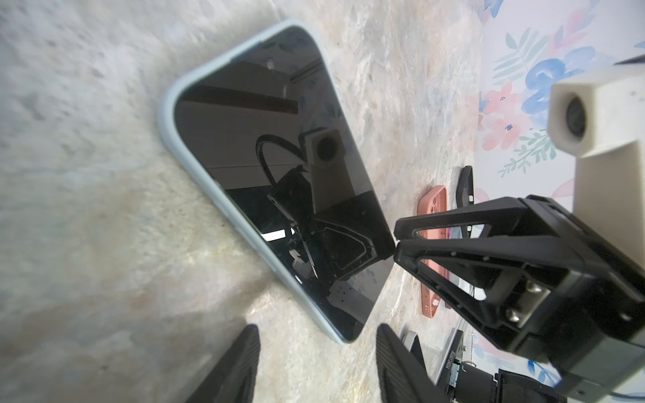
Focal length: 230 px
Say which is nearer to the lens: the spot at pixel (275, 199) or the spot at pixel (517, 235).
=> The spot at pixel (275, 199).
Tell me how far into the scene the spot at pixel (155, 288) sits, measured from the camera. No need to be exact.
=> 70 millimetres.
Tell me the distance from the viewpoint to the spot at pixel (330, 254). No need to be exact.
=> 119 millimetres.
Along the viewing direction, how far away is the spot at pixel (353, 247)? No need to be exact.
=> 132 millimetres.
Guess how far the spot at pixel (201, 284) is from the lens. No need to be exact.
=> 80 millimetres.
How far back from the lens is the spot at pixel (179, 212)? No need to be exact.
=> 74 millimetres.
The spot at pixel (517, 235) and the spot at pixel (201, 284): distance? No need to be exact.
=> 187 millimetres.
